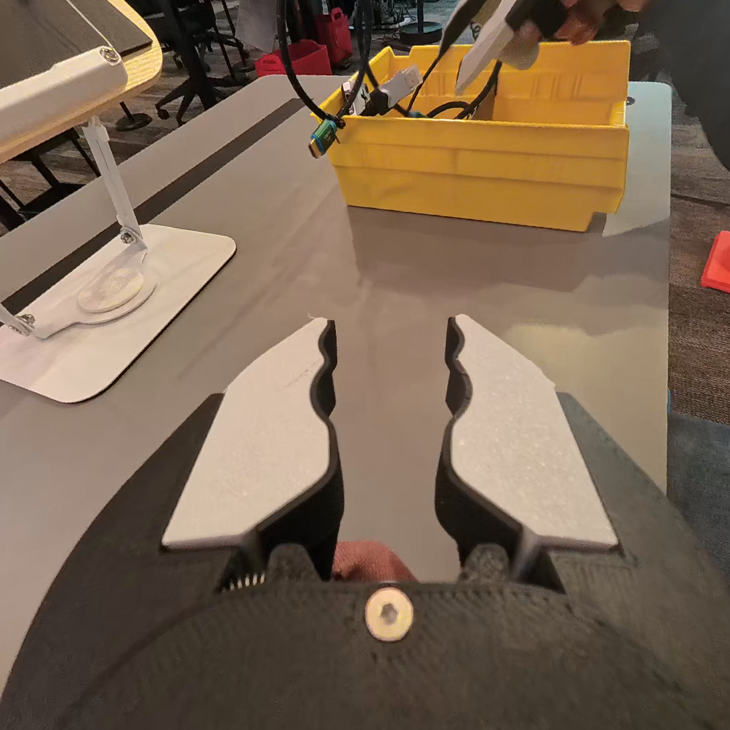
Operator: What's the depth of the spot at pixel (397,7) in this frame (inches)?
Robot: That's 148.5in.
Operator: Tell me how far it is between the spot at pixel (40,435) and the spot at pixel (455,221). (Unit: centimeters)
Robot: About 41.6cm, straight-line.
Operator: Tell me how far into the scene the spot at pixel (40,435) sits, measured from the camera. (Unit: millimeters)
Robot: It's about 316mm away.
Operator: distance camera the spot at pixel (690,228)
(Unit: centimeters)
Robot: I'd say 131.7cm.
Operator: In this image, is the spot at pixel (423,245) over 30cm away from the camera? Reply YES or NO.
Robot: YES
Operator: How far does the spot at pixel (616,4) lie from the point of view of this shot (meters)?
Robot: About 0.300m.
